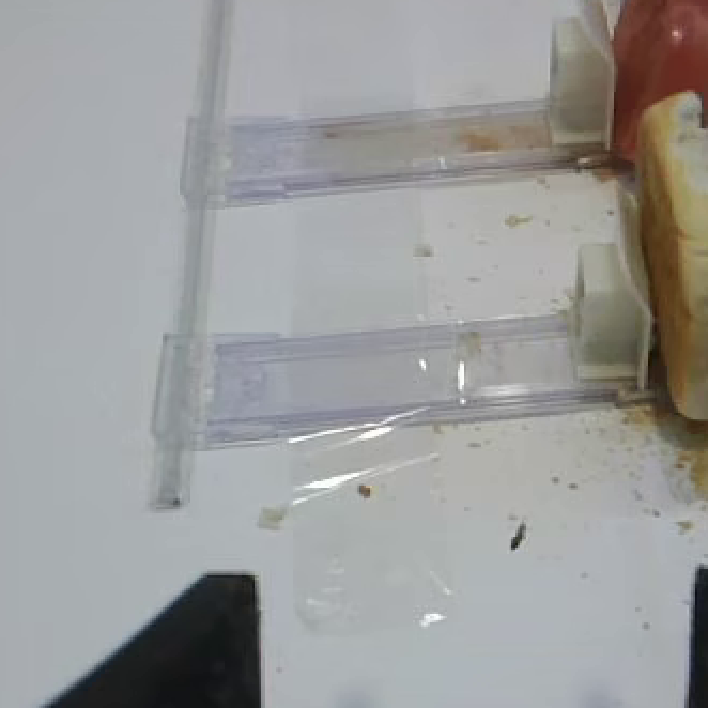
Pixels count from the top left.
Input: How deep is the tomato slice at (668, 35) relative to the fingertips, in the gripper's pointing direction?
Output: about 24.2cm
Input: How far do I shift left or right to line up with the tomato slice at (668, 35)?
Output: right 6.4cm
